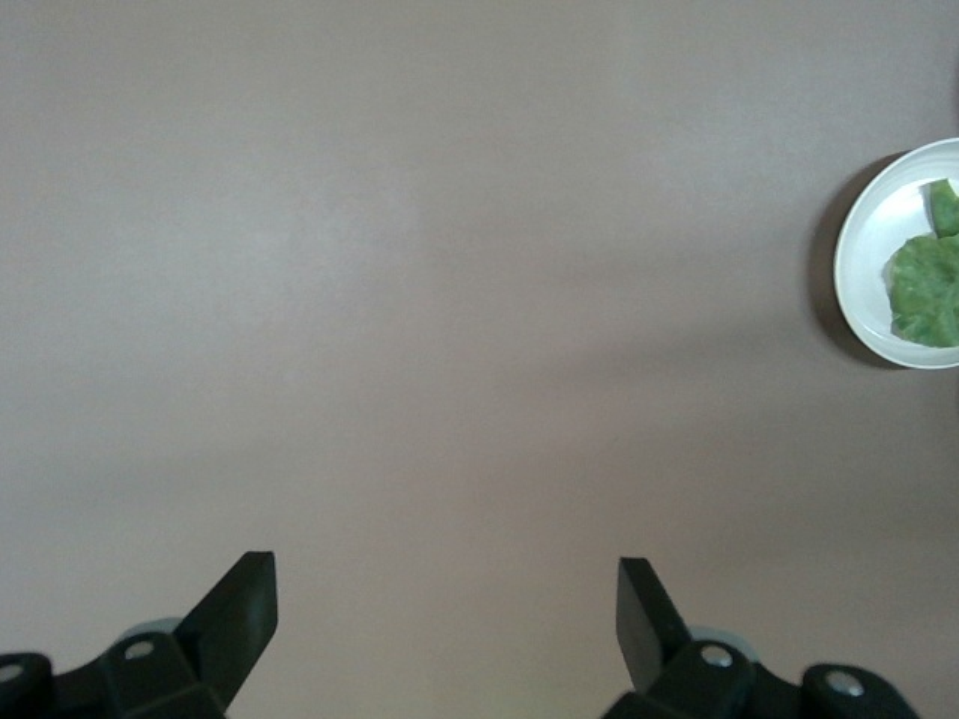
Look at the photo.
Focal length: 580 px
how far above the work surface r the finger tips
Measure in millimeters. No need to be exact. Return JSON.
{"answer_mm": 383}

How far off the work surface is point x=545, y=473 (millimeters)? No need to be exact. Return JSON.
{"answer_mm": 0}

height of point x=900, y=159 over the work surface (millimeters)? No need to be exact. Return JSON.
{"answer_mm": 27}

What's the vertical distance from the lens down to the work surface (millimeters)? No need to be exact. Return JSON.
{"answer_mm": 532}

